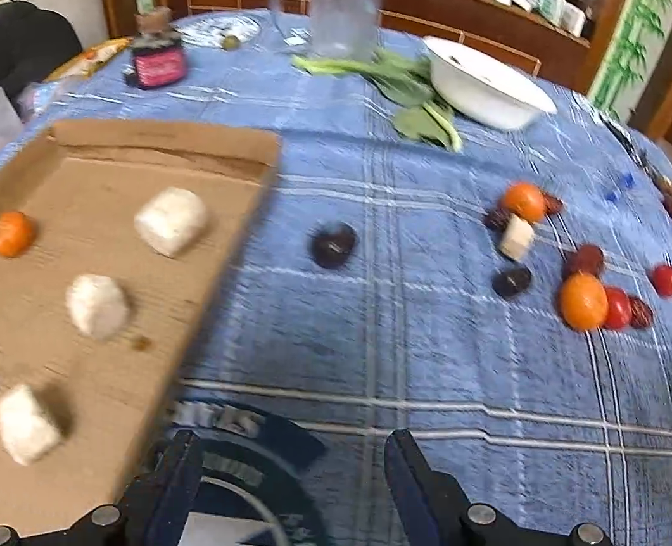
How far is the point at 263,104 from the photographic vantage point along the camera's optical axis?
336mm

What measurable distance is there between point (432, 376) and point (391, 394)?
24mm

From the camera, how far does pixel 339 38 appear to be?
382mm

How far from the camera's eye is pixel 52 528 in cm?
10.8

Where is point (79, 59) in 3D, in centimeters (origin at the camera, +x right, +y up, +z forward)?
(-76.6, 72.3, 89.9)

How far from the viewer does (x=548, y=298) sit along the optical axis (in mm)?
234

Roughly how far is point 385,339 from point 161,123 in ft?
0.67

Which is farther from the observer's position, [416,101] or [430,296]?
[416,101]

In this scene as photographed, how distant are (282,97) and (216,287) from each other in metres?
0.25

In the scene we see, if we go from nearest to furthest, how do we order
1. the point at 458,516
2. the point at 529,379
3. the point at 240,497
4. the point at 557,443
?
1. the point at 458,516
2. the point at 240,497
3. the point at 557,443
4. the point at 529,379

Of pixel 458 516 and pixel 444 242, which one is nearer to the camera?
pixel 458 516

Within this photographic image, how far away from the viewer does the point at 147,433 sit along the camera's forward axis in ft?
0.42

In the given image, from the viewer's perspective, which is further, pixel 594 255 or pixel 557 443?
pixel 594 255

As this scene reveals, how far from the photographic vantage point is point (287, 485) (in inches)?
5.72

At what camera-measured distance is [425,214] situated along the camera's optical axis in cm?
26.1

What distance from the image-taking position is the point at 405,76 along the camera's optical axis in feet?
1.22

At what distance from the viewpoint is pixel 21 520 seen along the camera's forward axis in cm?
10.5

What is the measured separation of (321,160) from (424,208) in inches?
3.33

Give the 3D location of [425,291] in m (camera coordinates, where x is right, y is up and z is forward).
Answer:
(0.051, -0.010, 0.219)

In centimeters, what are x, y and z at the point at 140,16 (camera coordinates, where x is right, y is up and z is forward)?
(-17.9, 26.6, 29.0)

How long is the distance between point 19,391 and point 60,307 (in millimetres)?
70

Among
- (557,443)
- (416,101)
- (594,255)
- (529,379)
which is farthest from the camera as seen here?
(416,101)

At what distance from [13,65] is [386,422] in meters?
1.27
